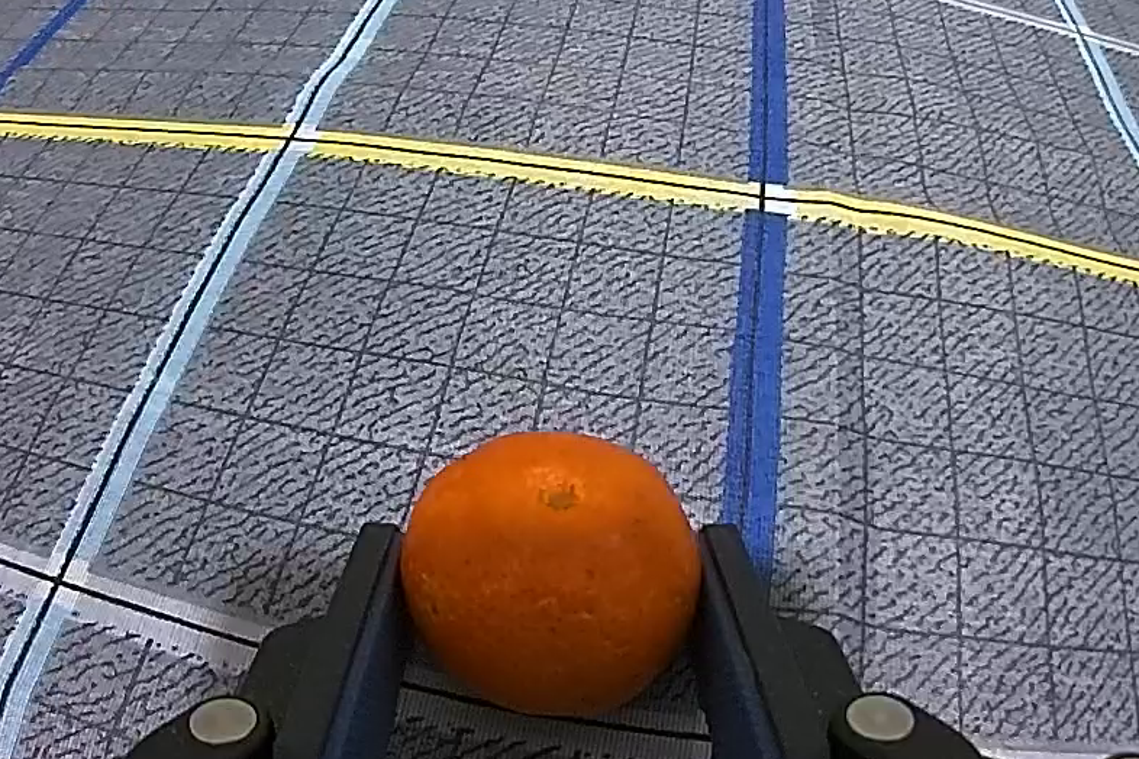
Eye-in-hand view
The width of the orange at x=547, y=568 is 35 millimetres.
